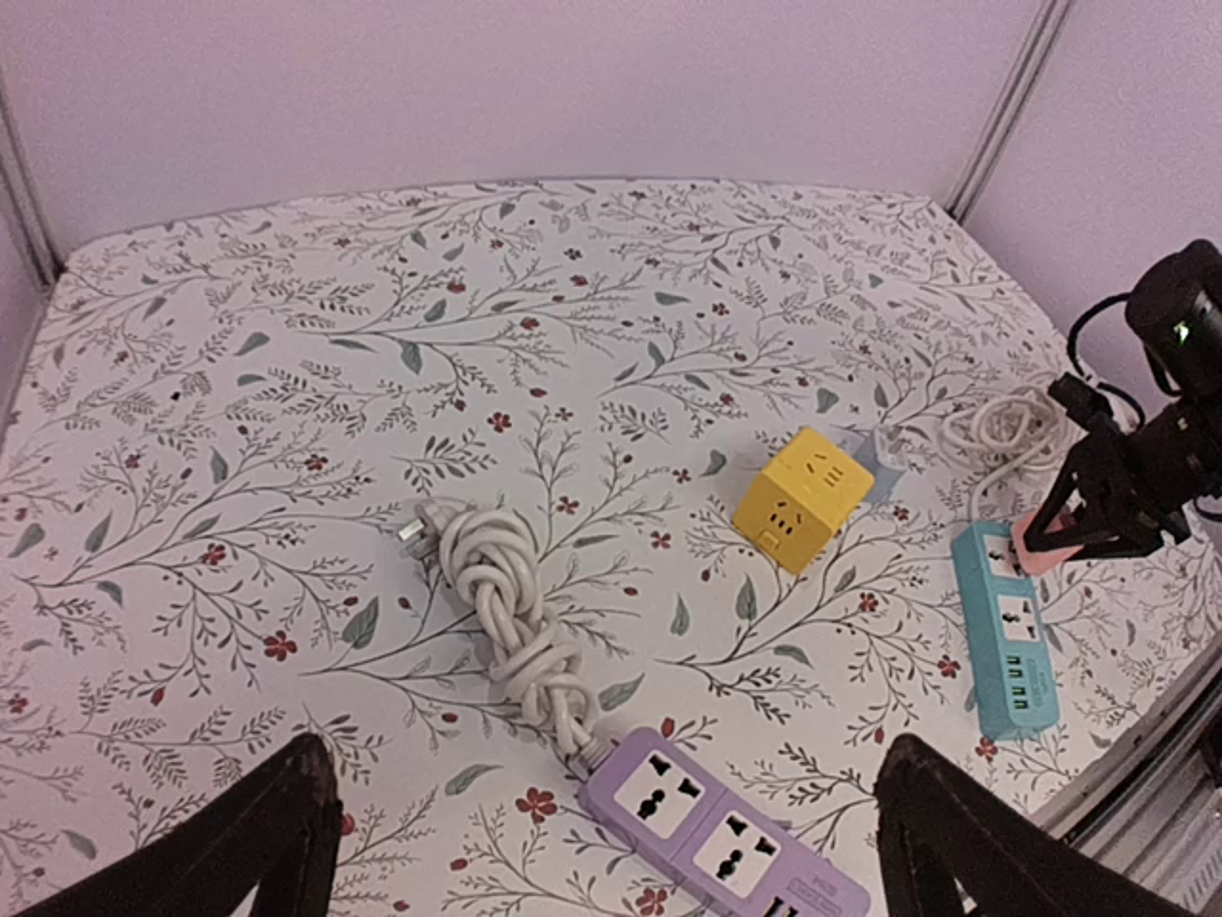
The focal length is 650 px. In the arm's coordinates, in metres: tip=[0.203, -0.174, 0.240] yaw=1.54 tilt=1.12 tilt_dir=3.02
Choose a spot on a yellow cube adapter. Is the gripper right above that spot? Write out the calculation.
Yellow cube adapter: at (799, 501)
Going straight down, the gripper lands at: (514, 854)
Error right in the picture ≈ 0.147 m
Error up in the picture ≈ 0.190 m
Picture right, in the arm's axes = (cos(yaw), sin(yaw)) = (cos(1.54), sin(1.54)) = (0.031, 1.000)
Picture up, in the arm's axes = (-sin(yaw), cos(yaw)) = (-1.000, 0.031)
Move = error right × picture right + error up × picture up = 0.147 × (0.031, 1.000) + 0.190 × (-1.000, 0.031) = (-0.185, 0.153) m
Goal = tip + move = (0.203, -0.174) + (-0.185, 0.153) = (0.018, -0.021) m
Distance to move = √((-0.185)² + 0.153²) = 0.240 m
Lined up (within 0.02 m)? 0.240 ≥ 0.02, so no
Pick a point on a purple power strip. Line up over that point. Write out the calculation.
Purple power strip: at (652, 793)
Going straight down, the gripper lands at: (514, 854)
Error right in the picture ≈ 0.062 m
Error up in the picture ≈ 0.030 m
Picture right, in the arm's axes = (cos(yaw), sin(yaw)) = (cos(1.54), sin(1.54)) = (0.031, 1.000)
Picture up, in the arm's axes = (-sin(yaw), cos(yaw)) = (-1.000, 0.031)
Move = error right × picture right + error up × picture up = 0.062 × (0.031, 1.000) + 0.030 × (-1.000, 0.031) = (-0.028, 0.063) m
Goal = tip + move = (0.203, -0.174) + (-0.028, 0.063) = (0.175, -0.111) m
Distance to move = √((-0.028)² + 0.063²) = 0.069 m
Already lined up (within 0.02 m)? 0.069 ≥ 0.02, so no
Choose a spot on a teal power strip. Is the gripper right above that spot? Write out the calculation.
Teal power strip: at (1012, 663)
Going straight down, the gripper lands at: (514, 854)
Error right in the picture ≈ 0.311 m
Error up in the picture ≈ 0.097 m
Picture right, in the arm's axes = (cos(yaw), sin(yaw)) = (cos(1.54), sin(1.54)) = (0.031, 1.000)
Picture up, in the arm's axes = (-sin(yaw), cos(yaw)) = (-1.000, 0.031)
Move = error right × picture right + error up × picture up = 0.311 × (0.031, 1.000) + 0.097 × (-1.000, 0.031) = (-0.087, 0.314) m
Goal = tip + move = (0.203, -0.174) + (-0.087, 0.314) = (0.116, 0.140) m
Distance to move = √((-0.087)² + 0.314²) = 0.326 m
Lined up (within 0.02 m)? 0.326 ≥ 0.02, so no
